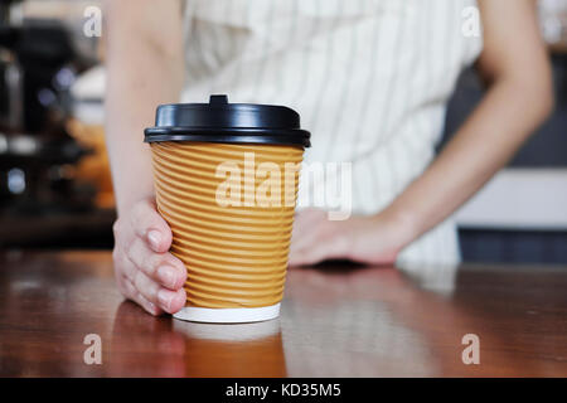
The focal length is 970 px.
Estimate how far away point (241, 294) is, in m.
0.55
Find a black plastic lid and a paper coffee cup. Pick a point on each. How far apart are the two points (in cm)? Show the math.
Black plastic lid: pixel (227, 124), depth ~ 52.0 cm
Paper coffee cup: pixel (228, 202), depth ~ 53.2 cm
Difference in the image plane ~ 4.2 cm
Depth difference = 53.2 - 52.0 = 1.2 cm
Straight-line distance = sqrt(difference in the image plane**2 + depth difference**2) = sqrt(4.2**2 + 1.2**2) = 4.4 cm
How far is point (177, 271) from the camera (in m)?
0.54
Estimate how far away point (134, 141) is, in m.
0.72
